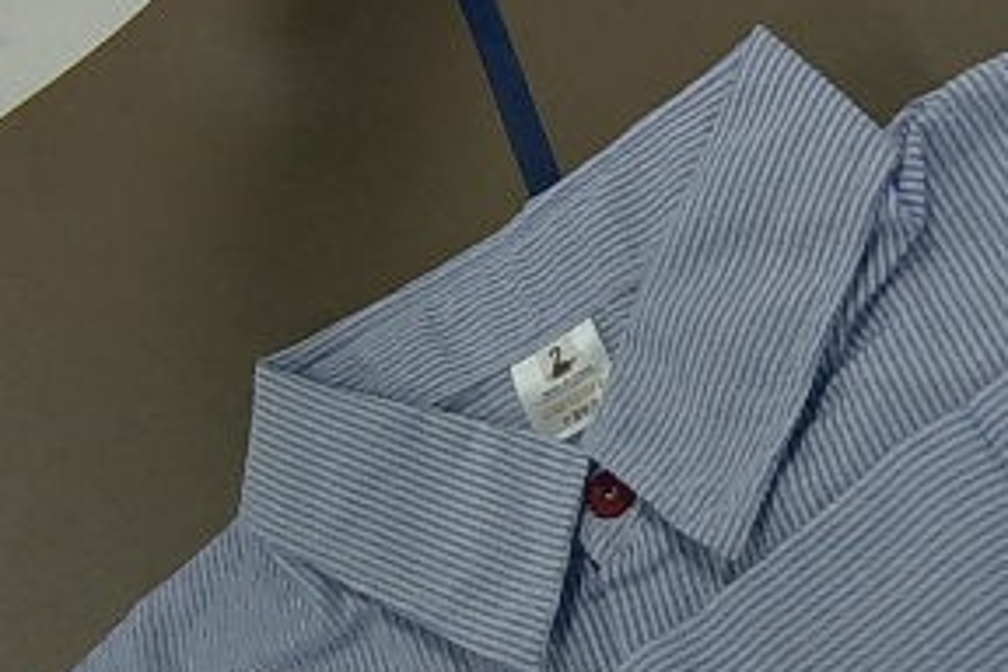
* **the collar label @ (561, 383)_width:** 2.4 cm
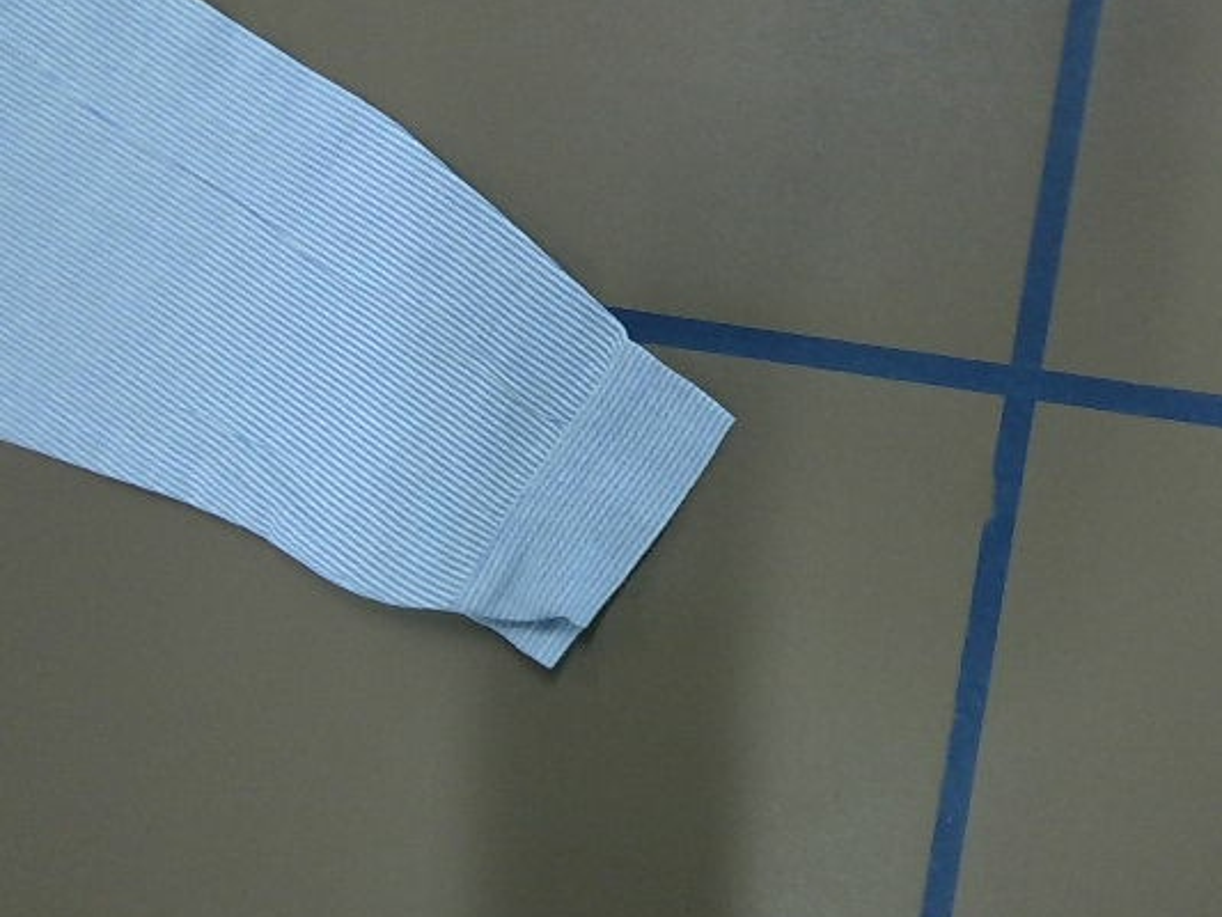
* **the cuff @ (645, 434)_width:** 4.3 cm
